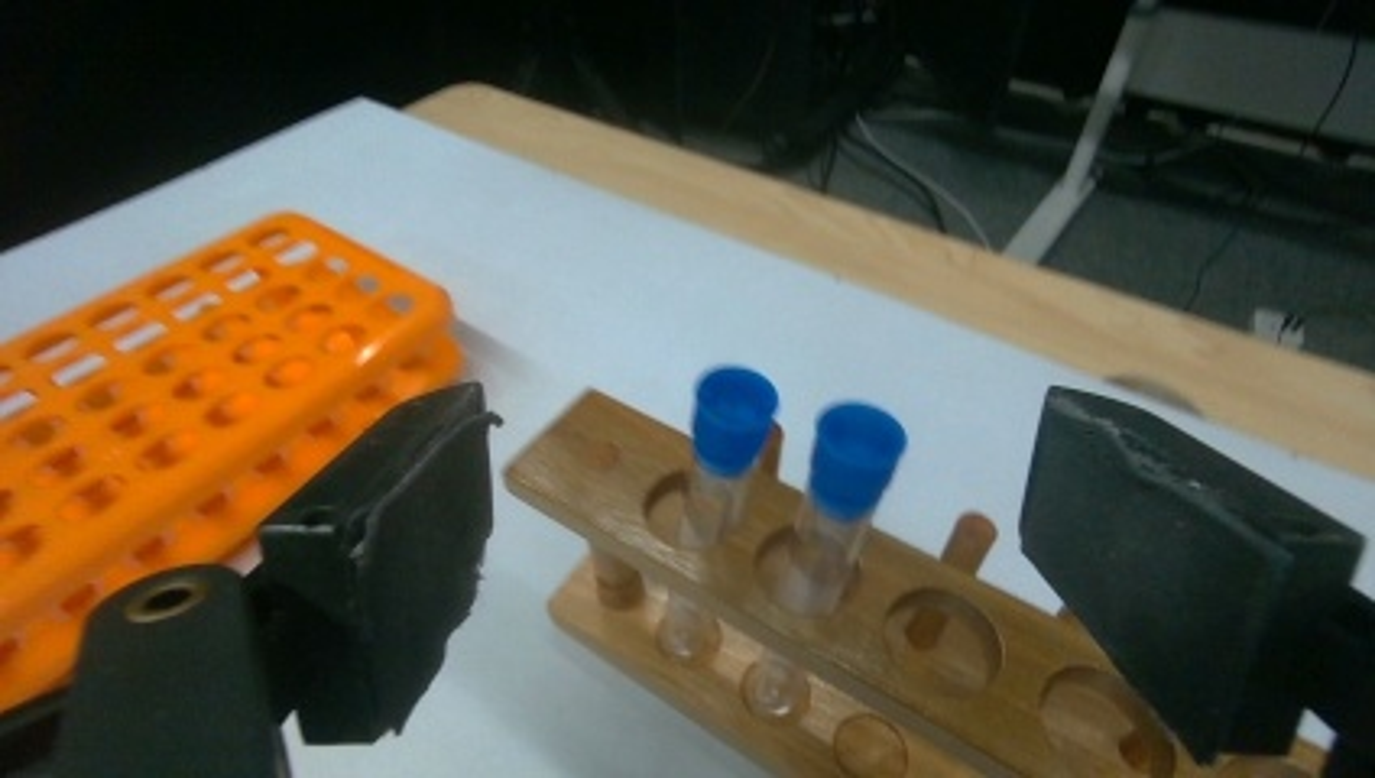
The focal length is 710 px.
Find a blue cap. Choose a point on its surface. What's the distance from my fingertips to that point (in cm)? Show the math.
Where the fingertips would meet: at (741, 429), depth ~ 11.2 cm
Blue cap: at (737, 397), depth ~ 13.6 cm
Forward = object depth - fingertip depth = 13.6 - 11.2 = 2.4 cm
Right of the fingertips ~ 0.1 cm
Down from the fingertips ~ -0.5 cm
Total distance = sqrt(forward**2 + right**2 + down**2) = sqrt(2.4**2 + 0.1**2 + (-0.5)**2) = 2.5 cm
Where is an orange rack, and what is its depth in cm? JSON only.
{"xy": [189, 393], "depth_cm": 25.5}
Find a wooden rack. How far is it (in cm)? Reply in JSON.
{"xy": [968, 688], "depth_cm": 13.5}
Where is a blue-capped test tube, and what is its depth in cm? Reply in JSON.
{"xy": [860, 439], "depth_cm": 12.9}
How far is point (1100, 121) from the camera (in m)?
1.409
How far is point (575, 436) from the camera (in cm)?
18.0
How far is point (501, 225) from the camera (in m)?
0.404
